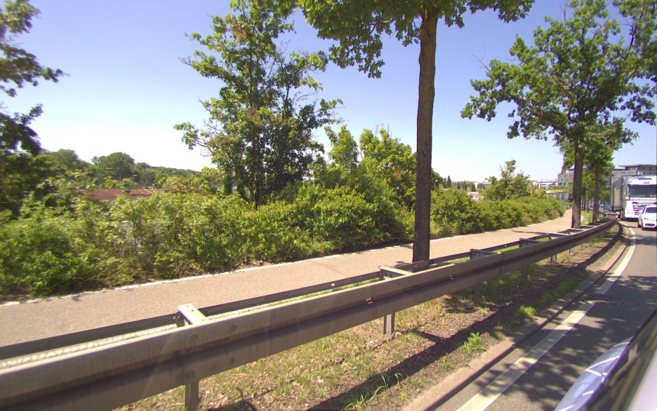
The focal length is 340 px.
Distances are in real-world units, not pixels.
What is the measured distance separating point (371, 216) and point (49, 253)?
6622 millimetres

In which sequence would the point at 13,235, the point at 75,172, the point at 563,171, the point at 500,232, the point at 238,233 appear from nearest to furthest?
the point at 13,235
the point at 75,172
the point at 238,233
the point at 500,232
the point at 563,171

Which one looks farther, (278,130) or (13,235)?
(278,130)

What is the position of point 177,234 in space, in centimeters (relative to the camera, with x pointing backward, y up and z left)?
(-710, -67, 307)

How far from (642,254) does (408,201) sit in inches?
276

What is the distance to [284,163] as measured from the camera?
11543 millimetres

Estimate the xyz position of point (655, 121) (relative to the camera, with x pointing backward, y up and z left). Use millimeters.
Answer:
(-13481, 3060, -13130)

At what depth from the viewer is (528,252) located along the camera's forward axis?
5.12m

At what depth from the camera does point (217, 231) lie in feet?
22.1

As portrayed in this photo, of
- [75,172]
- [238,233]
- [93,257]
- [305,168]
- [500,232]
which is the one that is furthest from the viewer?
[500,232]

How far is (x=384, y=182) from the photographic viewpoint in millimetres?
10935

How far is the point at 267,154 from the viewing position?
32.7 ft

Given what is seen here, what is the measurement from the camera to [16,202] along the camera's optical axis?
884 cm

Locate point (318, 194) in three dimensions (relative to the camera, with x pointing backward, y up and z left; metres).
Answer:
(-8.38, 0.18, 0.14)

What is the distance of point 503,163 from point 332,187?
27.3m

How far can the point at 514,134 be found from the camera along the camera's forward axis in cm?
1351

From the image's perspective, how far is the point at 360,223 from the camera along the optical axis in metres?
8.64

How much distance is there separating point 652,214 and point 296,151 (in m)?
21.4

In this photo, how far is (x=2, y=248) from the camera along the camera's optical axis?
4160 millimetres

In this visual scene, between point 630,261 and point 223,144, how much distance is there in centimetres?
1047

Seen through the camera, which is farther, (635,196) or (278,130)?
(635,196)

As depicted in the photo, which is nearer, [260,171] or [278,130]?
[278,130]

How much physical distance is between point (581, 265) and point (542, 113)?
8.00m
